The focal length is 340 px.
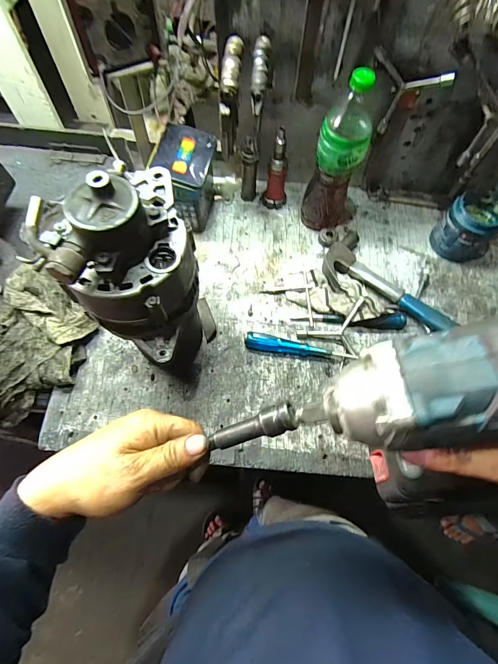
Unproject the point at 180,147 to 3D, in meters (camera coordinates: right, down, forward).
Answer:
(-0.119, -0.318, 0.587)

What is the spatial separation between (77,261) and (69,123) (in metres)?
1.127

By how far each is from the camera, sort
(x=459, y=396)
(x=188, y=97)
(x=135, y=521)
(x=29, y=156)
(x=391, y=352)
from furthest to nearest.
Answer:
1. (x=135, y=521)
2. (x=188, y=97)
3. (x=29, y=156)
4. (x=391, y=352)
5. (x=459, y=396)

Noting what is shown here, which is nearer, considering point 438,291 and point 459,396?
point 459,396

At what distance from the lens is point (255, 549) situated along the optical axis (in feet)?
1.116

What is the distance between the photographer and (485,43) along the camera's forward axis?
1.589 feet

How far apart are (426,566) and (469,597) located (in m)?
0.235

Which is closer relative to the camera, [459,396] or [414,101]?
[459,396]

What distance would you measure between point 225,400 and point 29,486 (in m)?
0.317

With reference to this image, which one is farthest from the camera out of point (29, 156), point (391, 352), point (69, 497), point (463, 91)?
point (29, 156)

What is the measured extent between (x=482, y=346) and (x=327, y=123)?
18.35 inches

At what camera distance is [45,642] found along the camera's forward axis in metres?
1.059

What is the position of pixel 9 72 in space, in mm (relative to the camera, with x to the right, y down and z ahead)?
(-537, -582, 762)

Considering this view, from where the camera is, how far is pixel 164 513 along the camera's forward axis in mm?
1275

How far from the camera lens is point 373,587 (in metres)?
0.260

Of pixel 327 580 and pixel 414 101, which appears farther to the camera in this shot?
pixel 414 101

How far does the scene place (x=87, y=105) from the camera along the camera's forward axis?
1118 millimetres

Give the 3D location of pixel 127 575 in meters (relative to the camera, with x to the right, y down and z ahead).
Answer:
(-0.422, 0.849, 1.183)

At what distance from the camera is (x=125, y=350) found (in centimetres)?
57.1

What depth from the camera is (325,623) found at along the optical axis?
0.758 feet

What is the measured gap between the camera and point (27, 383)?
0.528 meters

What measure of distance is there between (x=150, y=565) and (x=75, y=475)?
4.017 ft

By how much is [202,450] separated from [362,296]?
42.0 centimetres
